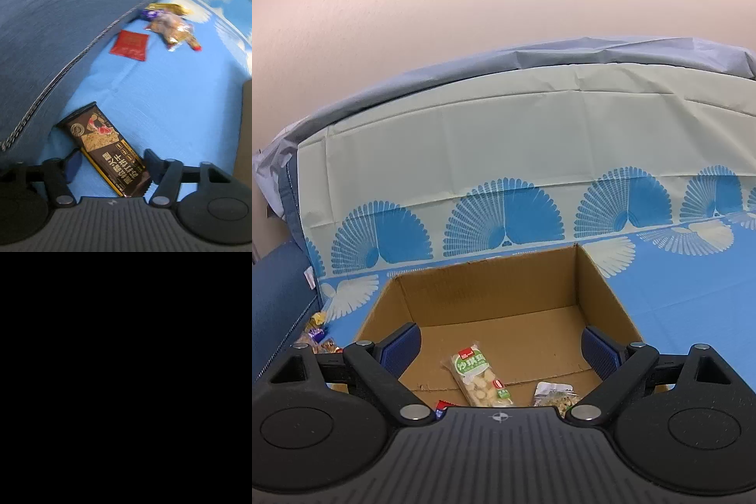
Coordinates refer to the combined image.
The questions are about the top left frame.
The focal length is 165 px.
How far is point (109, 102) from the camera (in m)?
0.203
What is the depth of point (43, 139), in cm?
15.4
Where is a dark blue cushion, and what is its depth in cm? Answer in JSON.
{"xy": [14, 49], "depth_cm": 8.7}
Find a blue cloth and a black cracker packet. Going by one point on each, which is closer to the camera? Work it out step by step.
Blue cloth: at (173, 102), depth ≈ 22.9 cm
Black cracker packet: at (106, 145), depth ≈ 14.8 cm
Depths: 14.8 < 22.9
Closer: black cracker packet
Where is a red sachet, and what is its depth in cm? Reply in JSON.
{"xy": [130, 45], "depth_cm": 25.0}
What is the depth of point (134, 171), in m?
0.140
